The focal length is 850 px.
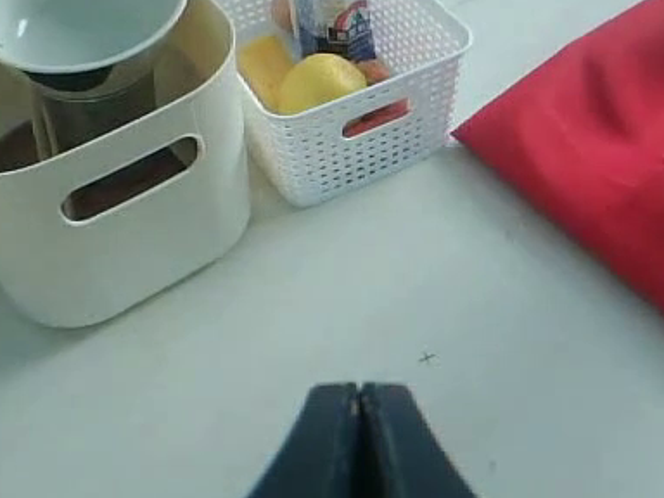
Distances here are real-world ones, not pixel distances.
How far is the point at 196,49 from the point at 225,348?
0.180 m

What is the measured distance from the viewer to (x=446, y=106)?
0.559m

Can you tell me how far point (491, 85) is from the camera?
63.0 cm

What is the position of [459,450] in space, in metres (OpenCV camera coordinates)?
(0.066, 0.105, 0.446)

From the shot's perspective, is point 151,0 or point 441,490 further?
point 151,0

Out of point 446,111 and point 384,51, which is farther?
point 384,51

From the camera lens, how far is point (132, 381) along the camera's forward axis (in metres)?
0.488

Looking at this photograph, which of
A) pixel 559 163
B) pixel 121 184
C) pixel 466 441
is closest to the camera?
pixel 466 441

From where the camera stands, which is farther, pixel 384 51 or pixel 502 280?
pixel 384 51

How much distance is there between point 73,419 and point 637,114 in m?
0.414

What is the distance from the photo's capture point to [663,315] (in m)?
0.490

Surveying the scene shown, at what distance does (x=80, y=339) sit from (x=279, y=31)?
296 mm

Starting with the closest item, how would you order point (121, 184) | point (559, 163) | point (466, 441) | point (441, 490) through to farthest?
point (441, 490)
point (466, 441)
point (121, 184)
point (559, 163)

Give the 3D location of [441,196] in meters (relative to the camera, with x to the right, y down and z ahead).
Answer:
(0.073, -0.035, 0.561)

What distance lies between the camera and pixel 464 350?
485 millimetres

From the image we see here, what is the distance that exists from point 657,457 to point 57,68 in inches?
14.45

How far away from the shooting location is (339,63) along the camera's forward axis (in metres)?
0.567

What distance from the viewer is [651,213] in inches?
20.55

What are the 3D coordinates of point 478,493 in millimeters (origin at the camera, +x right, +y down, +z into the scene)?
(73, 123, 431)

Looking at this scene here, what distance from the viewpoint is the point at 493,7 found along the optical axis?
68.9 cm

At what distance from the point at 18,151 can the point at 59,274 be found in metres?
0.145

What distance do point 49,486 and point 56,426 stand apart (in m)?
0.035

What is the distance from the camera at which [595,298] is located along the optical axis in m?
0.500
